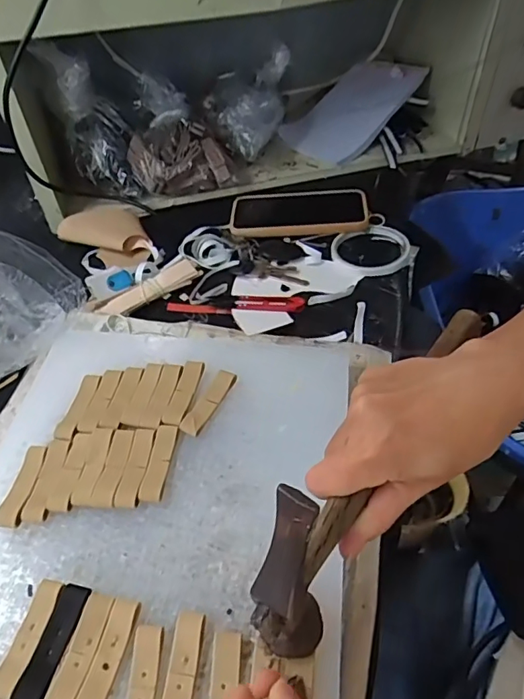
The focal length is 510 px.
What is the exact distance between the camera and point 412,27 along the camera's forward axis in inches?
26.89

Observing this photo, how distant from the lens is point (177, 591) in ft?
1.022

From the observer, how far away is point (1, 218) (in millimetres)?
680

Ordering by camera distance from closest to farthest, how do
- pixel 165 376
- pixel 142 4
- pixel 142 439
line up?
pixel 142 439 < pixel 165 376 < pixel 142 4

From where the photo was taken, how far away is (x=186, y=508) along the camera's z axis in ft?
1.138

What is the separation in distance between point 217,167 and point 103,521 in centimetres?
44.7

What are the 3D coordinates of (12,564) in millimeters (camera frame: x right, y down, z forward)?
(-159, 137, 326)

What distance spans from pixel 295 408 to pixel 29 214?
517 mm

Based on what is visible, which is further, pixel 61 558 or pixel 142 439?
pixel 142 439

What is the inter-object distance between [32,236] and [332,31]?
18.13 inches

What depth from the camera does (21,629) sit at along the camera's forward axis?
0.297 meters

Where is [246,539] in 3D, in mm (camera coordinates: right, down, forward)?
(-10, 122, 331)

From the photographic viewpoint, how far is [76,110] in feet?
2.076

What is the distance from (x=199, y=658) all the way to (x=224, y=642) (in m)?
0.015

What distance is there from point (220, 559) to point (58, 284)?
28.1cm

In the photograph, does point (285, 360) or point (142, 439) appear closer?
point (142, 439)

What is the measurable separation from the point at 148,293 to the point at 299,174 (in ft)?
0.940

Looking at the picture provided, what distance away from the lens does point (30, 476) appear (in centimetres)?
36.0

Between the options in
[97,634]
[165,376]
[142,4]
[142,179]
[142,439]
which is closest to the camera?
[97,634]

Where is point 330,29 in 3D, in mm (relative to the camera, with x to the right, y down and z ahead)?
(85, -397, 641)

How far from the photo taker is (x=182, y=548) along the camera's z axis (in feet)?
1.081

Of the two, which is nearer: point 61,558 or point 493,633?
point 61,558

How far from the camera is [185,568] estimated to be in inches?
12.63
